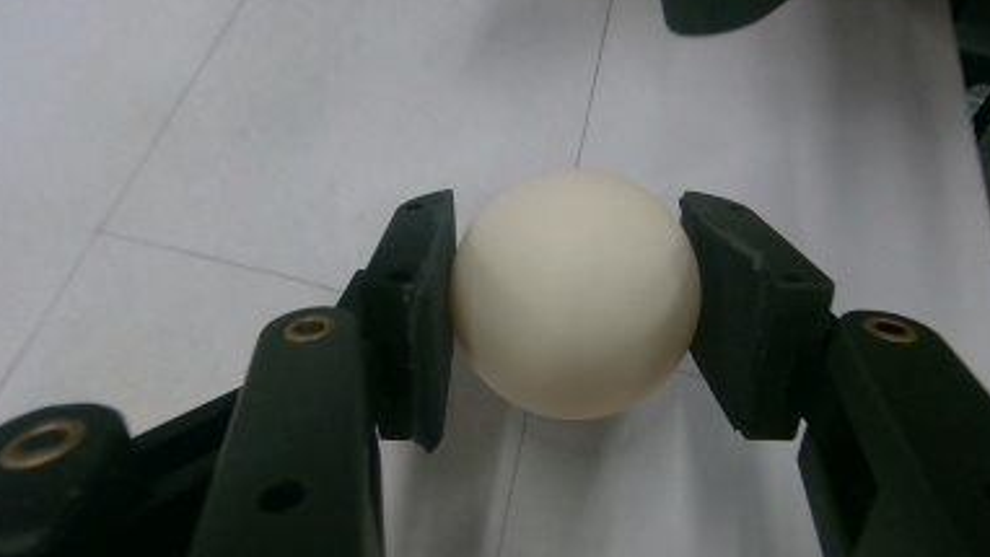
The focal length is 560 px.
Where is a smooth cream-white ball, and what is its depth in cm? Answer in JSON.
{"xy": [574, 273], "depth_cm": 7.3}
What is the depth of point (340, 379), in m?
0.062
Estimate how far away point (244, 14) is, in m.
0.143
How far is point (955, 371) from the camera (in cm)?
6.4
